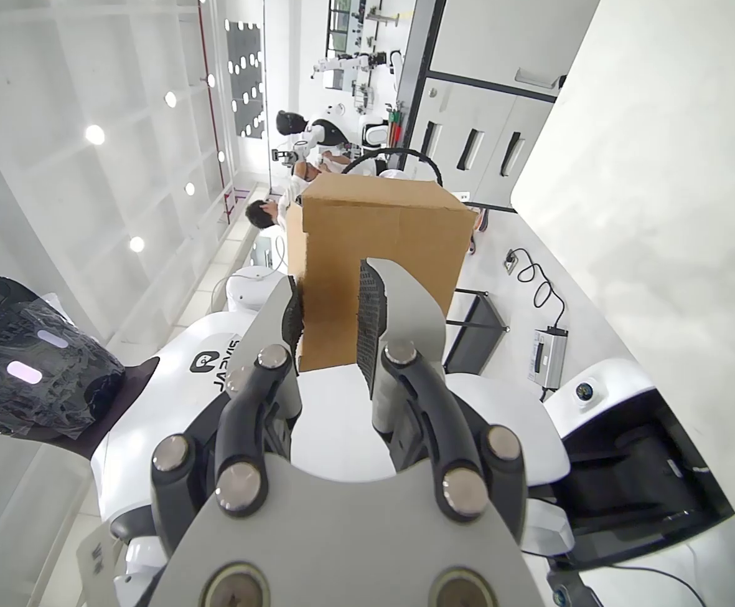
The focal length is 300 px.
[INFO] viewer distance to the spot at pixel (x=302, y=420): 0.367 meters.
[INFO] the spot at pixel (x=618, y=306) or the spot at pixel (x=501, y=17) in front: The spot at pixel (x=618, y=306).
[INFO] measured depth of the spot at pixel (x=292, y=128): 2.134 meters.
[INFO] sensor-to-spot at pixel (x=498, y=202) distance: 1.075 meters.
[INFO] point-to-point distance the spot at pixel (x=618, y=306)–the spot at pixel (x=302, y=420): 0.458 meters.
[INFO] the spot at pixel (x=596, y=393) range from camera: 0.829 meters.
